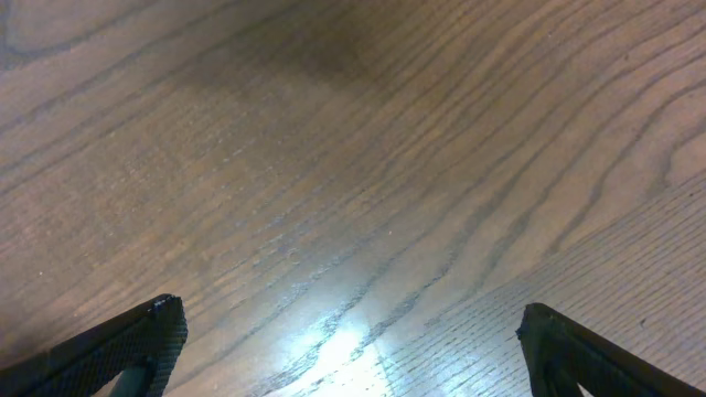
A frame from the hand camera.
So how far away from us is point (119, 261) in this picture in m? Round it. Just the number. 0.21
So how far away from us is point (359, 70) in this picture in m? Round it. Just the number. 0.19
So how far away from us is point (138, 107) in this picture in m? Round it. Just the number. 0.20
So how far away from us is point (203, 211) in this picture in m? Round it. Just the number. 0.20
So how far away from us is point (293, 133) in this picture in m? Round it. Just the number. 0.20
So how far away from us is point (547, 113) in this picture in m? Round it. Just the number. 0.19
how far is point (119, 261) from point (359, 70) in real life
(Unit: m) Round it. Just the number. 0.17
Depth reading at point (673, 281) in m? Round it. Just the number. 0.20
